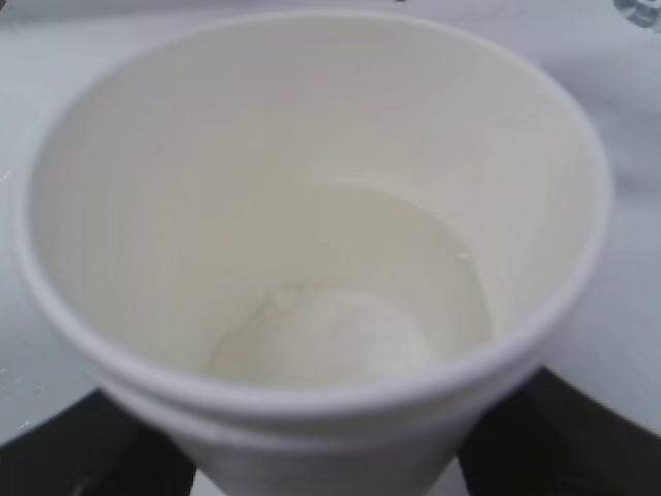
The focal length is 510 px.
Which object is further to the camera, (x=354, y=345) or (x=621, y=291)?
(x=621, y=291)

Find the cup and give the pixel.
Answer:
[309,155]

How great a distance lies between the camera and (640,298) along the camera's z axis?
0.190m

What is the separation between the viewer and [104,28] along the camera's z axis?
0.364 m

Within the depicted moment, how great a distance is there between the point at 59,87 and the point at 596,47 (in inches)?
13.03

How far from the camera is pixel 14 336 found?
18.3 cm

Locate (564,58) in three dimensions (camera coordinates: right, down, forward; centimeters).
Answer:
(14.1, -10.4, 31.2)

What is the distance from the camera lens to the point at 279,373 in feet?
0.464

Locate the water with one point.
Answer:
(351, 301)

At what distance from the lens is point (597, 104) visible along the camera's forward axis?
277mm

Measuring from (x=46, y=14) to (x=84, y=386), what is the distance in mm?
327

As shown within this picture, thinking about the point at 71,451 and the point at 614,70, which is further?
the point at 614,70

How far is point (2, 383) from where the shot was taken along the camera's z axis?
170 millimetres

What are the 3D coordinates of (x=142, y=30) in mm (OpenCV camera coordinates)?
(-134, -140, 359)

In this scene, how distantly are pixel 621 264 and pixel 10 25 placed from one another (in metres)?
0.420

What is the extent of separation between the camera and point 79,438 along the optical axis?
69 millimetres

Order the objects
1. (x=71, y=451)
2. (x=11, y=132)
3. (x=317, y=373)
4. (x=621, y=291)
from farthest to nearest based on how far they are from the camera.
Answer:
(x=11, y=132)
(x=621, y=291)
(x=317, y=373)
(x=71, y=451)

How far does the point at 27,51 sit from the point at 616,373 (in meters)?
0.383

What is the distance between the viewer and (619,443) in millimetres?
67
